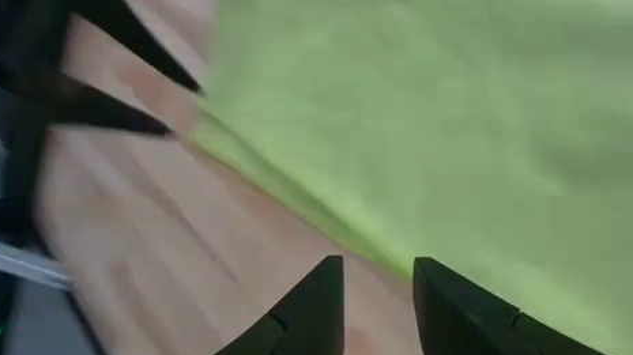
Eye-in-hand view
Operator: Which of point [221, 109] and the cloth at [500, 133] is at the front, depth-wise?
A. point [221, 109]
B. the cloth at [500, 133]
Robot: B
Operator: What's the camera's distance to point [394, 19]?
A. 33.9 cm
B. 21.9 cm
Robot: B
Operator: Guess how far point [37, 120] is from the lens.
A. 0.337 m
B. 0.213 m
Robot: B
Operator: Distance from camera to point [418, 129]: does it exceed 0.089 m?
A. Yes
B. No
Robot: A
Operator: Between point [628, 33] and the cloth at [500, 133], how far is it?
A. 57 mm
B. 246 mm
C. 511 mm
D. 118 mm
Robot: A
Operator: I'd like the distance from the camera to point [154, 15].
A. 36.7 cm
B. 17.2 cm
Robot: A
